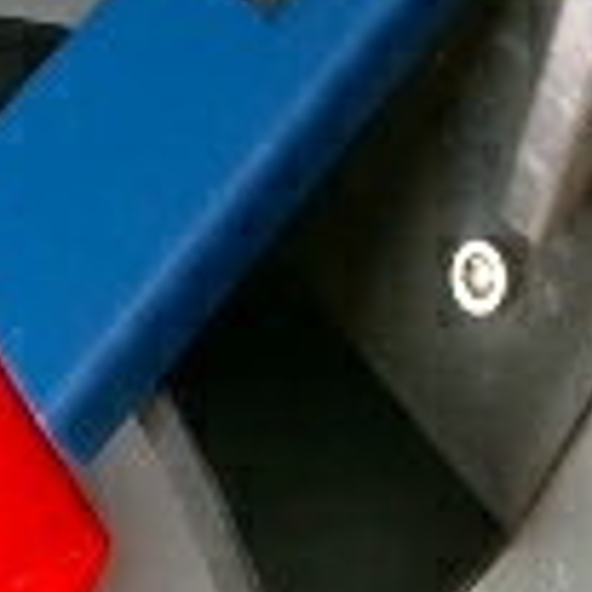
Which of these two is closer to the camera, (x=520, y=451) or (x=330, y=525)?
(x=330, y=525)

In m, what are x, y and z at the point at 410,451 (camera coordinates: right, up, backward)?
(0.019, -0.019, -0.156)

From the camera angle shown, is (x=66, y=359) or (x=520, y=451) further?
(x=520, y=451)

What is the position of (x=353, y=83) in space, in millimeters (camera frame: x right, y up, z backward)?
(8, 22, -123)

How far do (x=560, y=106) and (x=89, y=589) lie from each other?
0.496 ft

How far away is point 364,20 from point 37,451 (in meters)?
0.14

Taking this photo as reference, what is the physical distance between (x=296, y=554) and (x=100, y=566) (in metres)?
0.11

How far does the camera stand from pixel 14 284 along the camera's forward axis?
0.394 feet

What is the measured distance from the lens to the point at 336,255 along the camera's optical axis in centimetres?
17.0

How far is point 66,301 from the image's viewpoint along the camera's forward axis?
4.64 inches

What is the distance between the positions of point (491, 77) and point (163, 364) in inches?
2.71

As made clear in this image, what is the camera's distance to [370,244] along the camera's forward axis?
166 millimetres

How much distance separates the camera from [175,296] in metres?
0.12

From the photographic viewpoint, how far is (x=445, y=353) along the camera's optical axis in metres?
0.16

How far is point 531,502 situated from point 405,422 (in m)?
0.02

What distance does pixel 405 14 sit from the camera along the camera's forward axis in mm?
126

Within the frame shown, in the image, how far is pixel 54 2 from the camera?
21.7 cm

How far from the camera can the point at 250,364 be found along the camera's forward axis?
5.74 inches

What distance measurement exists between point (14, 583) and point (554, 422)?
11.4 centimetres

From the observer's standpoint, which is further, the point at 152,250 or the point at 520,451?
the point at 520,451

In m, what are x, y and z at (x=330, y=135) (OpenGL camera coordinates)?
(0.005, 0.017, -0.124)
